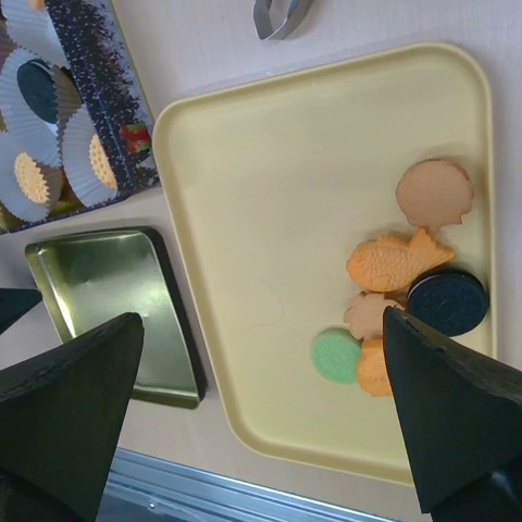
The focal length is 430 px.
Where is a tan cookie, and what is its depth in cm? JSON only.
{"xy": [434, 193], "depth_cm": 23.9}
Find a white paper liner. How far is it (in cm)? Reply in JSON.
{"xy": [89, 189], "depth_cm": 34.1}
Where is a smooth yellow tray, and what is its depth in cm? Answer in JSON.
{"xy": [282, 168], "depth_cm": 28.8}
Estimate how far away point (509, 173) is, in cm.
23.3
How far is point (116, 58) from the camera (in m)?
0.296
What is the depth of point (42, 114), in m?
0.337
